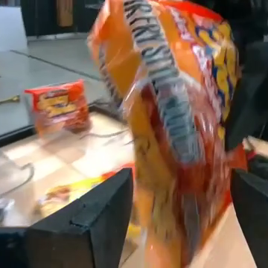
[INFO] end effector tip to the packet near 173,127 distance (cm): 3
